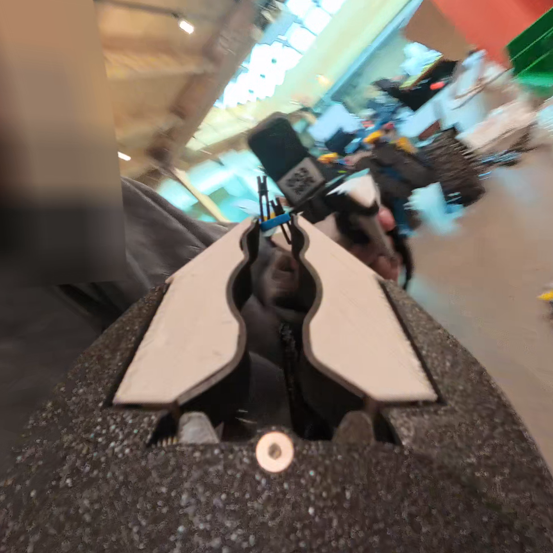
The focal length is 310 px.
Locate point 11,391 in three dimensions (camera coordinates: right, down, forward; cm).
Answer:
(-19.6, 8.3, 24.3)

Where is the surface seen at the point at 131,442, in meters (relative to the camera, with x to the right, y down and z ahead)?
(-0.026, 0.029, 0.060)

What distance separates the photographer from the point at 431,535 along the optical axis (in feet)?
0.15

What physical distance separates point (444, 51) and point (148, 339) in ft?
4.59

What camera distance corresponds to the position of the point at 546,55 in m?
0.46

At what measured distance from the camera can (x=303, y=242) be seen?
0.377ft

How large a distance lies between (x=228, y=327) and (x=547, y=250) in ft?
0.92

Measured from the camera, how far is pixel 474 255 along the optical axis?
0.31 metres

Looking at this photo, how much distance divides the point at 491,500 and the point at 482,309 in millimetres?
235

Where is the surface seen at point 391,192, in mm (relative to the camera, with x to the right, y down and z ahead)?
(172, -129, 461)

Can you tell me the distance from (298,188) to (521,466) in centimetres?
27.8

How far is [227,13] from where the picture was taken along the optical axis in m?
4.25

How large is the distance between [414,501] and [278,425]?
11.28 inches

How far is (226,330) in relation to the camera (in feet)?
0.26

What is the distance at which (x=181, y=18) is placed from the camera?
376.9 centimetres

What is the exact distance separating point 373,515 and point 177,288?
6.9 centimetres

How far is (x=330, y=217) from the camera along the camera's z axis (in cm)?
27.0

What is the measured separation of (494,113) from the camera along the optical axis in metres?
0.50
